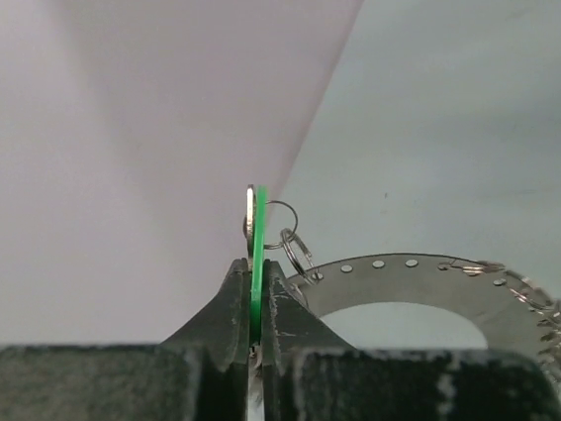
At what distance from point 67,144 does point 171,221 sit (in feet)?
0.555

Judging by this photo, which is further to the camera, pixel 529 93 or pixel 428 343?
pixel 529 93

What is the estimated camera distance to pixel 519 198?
1.156 ft

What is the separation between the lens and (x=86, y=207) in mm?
547

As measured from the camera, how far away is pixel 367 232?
0.480 meters

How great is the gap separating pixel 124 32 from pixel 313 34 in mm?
298

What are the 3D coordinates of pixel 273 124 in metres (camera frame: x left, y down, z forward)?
(0.012, -0.135, 0.671)

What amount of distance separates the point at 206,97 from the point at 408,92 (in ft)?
0.913

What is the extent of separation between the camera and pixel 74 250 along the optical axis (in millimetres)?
544

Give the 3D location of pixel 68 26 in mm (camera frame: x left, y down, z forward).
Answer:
(265, -230, 522)

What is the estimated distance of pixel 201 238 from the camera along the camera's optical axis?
2.059 ft

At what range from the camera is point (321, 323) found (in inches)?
3.55

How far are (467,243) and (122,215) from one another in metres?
0.426

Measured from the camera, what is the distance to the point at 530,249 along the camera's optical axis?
1.078 feet

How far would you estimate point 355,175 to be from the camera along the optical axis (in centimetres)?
53.9

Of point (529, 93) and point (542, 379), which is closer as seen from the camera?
point (542, 379)

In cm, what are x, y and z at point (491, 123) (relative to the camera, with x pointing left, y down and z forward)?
(-19.8, -8.2, 40.7)

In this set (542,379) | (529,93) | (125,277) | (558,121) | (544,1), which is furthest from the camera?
(125,277)

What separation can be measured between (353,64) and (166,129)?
0.301m

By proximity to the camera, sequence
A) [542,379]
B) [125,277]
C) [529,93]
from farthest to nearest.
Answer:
[125,277] > [529,93] > [542,379]

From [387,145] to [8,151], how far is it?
45.7cm

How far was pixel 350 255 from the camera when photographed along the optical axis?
0.485 metres

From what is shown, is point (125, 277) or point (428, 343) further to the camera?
point (125, 277)
